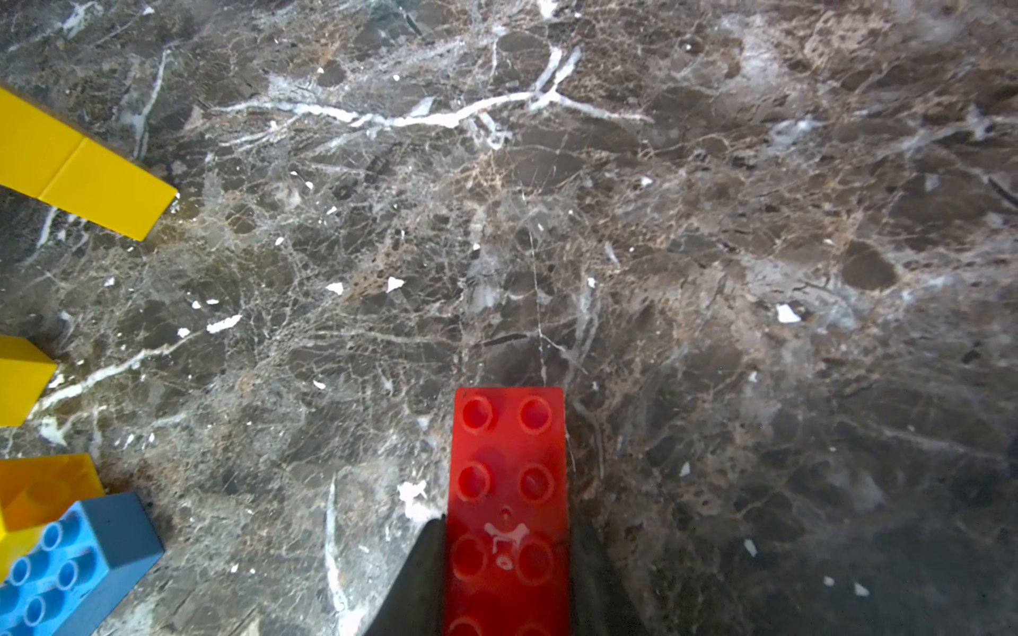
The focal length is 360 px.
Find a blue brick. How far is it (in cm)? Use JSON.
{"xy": [97, 550], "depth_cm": 13.3}
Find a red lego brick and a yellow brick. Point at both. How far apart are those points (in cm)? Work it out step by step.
Red lego brick: at (507, 573), depth ~ 8.4 cm
Yellow brick: at (82, 175), depth ~ 15.8 cm
Gap across the image ~ 22.1 cm
Depth gap = 15.8 - 8.4 = 7.4 cm
Straight-line distance = sqrt(gap across the image**2 + depth gap**2) = sqrt(22.1**2 + 7.4**2) = 23.3 cm
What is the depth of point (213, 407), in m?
0.16
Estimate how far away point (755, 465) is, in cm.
11.7
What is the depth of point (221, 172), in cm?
18.8
